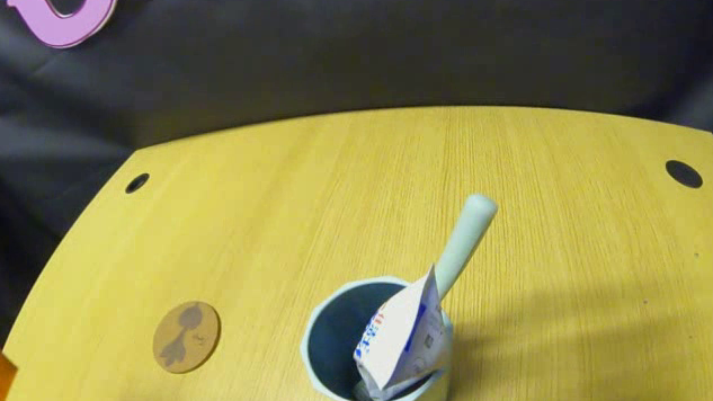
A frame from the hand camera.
Checking: how far is point <556, 265> from my camera right now? Give it in metres.
0.282 metres
Find the depth of point <112, 277>. Give it in metres.
0.410 metres
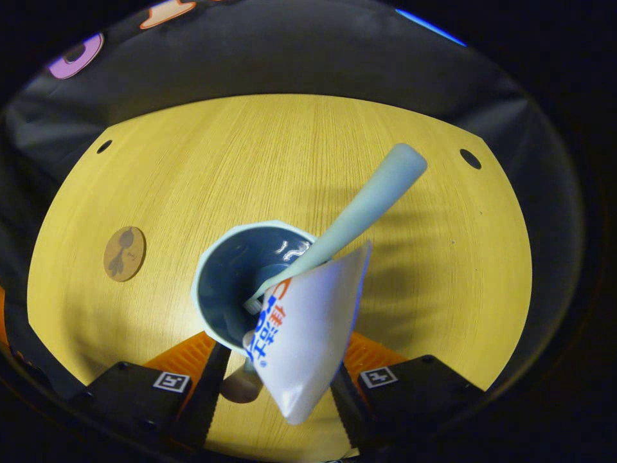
Checking: how far is point <374, 306> from my camera right now? Give it in metres.
0.191 metres
Find the depth of point <241, 254>. Give it in metres.
0.125 metres
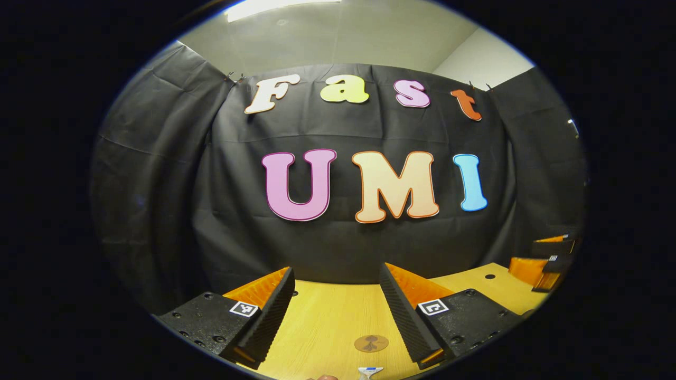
Checking: how far is point <255, 166> from my camera right now? Give it in metres.
0.666 metres
Find the depth of point <256, 255>. Give it in metres.
0.633 metres
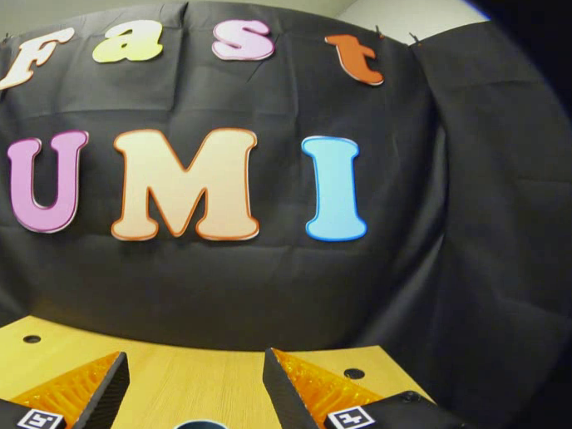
Checking: how far is point <72, 51> from my camera right now? Give it in metres.
0.470 metres
Find the depth of point <240, 87>. Give it in metres.
0.677 metres
